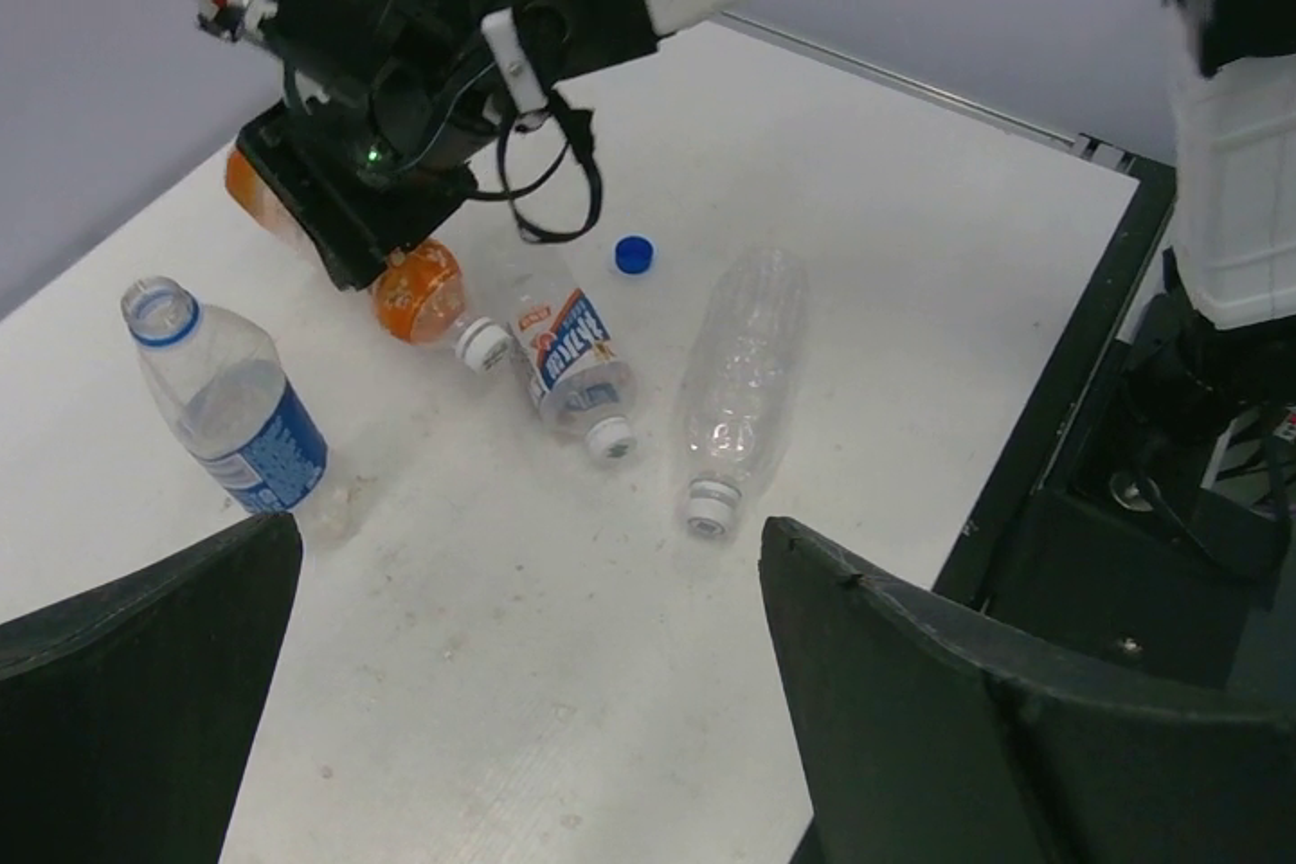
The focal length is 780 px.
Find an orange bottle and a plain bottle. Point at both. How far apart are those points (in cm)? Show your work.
Orange bottle: pixel (427, 315), depth ≈ 50.0 cm
Plain bottle: pixel (746, 355), depth ≈ 52.2 cm
Difference across the image ≈ 21.1 cm
Depth difference = 52.2 − 50.0 = 2.2 cm
Distance = √(difference across the image² + depth difference²) = √(21.1² + 2.2²) = 21.2 cm
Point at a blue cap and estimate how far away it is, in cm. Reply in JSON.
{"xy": [634, 251], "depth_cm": 62.4}
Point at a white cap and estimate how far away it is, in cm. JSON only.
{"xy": [607, 440], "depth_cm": 50.0}
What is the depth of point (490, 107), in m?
0.331
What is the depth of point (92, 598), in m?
0.098
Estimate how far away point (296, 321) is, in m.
0.618
